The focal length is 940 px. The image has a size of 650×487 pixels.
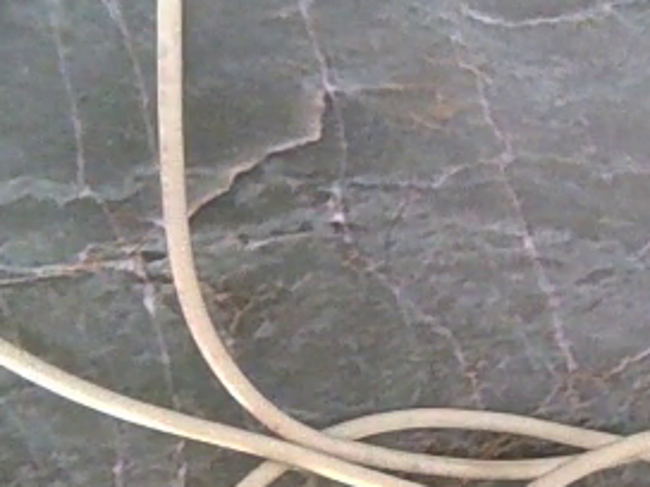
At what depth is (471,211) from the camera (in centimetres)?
9.0

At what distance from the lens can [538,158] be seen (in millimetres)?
90

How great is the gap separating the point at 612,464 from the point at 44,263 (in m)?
0.06

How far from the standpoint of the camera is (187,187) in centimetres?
8.8

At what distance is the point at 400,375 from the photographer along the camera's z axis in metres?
0.09

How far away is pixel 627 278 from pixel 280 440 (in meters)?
0.04

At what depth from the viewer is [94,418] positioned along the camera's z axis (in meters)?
0.09

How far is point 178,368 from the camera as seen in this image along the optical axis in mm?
89

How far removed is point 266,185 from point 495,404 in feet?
0.10

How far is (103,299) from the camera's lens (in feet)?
0.29

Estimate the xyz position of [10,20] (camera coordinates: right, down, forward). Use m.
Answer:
(-0.027, -0.019, 0.085)

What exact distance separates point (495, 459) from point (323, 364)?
0.02 metres

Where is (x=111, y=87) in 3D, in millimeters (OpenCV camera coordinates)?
(-19, -14, 86)

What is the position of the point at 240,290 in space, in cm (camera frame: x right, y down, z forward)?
(-0.8, 0.4, 8.9)

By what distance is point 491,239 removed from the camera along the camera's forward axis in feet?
0.30

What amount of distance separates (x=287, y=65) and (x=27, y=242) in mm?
28

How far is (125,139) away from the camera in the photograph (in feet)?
0.28
